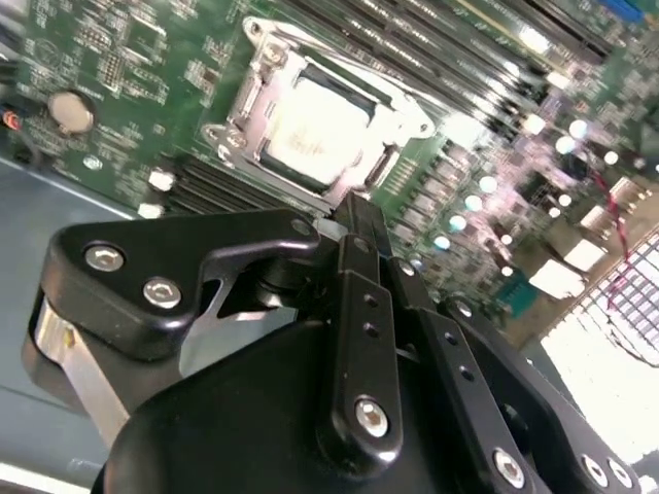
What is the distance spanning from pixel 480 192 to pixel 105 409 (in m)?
0.206

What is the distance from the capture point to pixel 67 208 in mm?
220

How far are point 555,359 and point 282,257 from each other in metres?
0.181

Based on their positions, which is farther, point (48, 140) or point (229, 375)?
point (48, 140)

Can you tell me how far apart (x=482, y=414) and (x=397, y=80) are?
0.541ft

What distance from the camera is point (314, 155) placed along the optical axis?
208 millimetres

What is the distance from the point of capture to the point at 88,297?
67 millimetres

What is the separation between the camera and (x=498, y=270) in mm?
250

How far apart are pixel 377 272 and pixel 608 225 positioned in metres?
0.173

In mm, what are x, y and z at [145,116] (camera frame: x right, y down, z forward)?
(-94, -66, 209)

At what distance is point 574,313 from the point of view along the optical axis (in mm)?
217

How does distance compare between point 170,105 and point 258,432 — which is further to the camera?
point 170,105

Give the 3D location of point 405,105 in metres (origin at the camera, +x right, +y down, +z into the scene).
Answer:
(0.038, -0.069, 0.202)

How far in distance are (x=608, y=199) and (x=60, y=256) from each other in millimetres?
238

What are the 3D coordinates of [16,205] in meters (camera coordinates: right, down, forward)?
(-0.168, -0.022, 0.219)

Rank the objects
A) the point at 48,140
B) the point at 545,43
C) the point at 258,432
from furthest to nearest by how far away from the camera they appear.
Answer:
1. the point at 48,140
2. the point at 545,43
3. the point at 258,432

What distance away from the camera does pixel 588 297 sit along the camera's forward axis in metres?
0.213

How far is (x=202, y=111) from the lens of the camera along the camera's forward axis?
0.207 m

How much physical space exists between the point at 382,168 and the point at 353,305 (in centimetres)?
14.0

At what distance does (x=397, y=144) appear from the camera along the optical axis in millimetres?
208

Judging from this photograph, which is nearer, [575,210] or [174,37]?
[174,37]

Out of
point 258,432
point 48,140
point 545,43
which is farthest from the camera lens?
point 48,140

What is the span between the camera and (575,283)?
21.7cm
